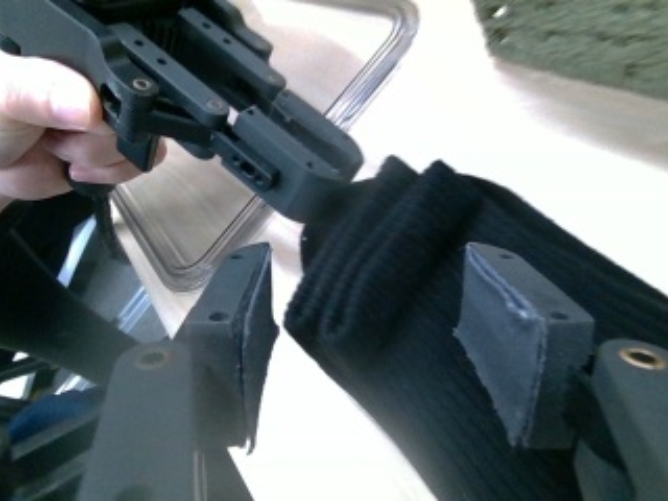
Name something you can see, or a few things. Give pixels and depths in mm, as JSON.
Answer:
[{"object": "cloth", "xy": [387, 239], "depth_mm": 145}]

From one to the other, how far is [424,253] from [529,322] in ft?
0.23

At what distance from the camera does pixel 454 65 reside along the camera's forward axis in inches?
8.28

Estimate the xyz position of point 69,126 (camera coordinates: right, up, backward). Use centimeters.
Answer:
(-9.0, 4.2, -15.2)

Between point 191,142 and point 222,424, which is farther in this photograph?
point 191,142

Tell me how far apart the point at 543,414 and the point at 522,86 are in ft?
0.49

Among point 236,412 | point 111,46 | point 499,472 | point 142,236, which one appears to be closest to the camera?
point 236,412

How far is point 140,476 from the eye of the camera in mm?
46

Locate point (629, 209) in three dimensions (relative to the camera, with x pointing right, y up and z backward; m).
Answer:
(0.092, 0.013, -0.142)

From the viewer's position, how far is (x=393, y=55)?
236 millimetres

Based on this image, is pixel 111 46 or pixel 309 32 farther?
pixel 309 32

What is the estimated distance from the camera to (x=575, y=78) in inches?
6.75

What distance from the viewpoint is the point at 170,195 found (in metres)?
0.29

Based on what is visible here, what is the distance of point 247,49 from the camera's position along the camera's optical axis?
0.575 feet

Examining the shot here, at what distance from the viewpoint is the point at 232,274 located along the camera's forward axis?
86 mm

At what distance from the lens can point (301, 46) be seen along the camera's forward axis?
28.9 centimetres

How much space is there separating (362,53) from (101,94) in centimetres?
15.1

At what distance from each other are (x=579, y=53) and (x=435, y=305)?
105 millimetres
